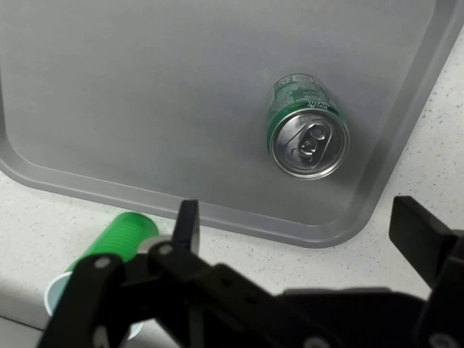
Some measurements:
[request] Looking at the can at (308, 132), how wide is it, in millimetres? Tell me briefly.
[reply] The width across the can at (308, 132) works out to 51 millimetres.
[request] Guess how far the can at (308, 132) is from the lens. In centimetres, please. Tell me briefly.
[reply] In camera coordinates, the can at (308, 132) has a depth of 23.8 centimetres.
